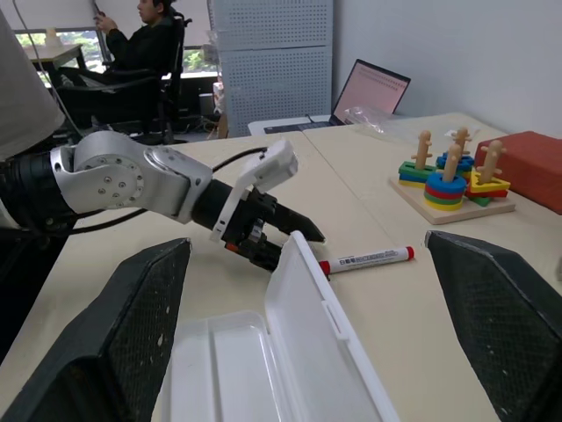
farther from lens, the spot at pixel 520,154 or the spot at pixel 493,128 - The spot at pixel 493,128.
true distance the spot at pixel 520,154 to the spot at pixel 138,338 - 58 centimeters.
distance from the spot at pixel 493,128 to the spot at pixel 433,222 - 43 centimeters.
